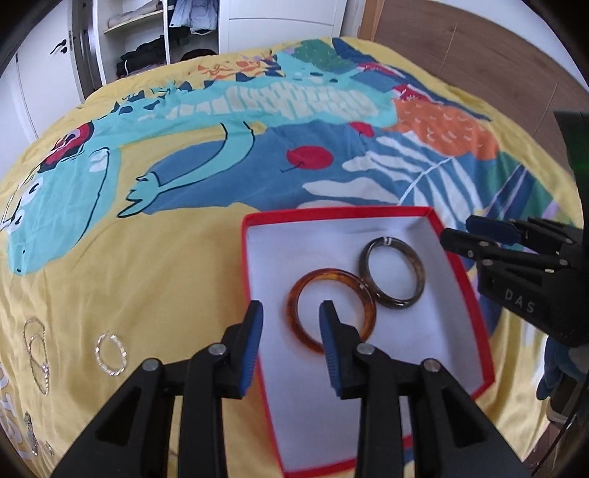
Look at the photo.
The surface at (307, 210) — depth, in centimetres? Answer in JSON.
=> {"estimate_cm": 18.9}
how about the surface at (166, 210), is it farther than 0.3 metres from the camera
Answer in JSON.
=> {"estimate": false}
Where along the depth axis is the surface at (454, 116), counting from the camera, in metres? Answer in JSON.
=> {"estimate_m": 0.330}
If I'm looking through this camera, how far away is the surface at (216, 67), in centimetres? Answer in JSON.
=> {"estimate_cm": 53.8}
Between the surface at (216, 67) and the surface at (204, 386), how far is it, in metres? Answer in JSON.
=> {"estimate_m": 0.828}
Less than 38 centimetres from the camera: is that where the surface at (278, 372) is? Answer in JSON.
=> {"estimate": true}
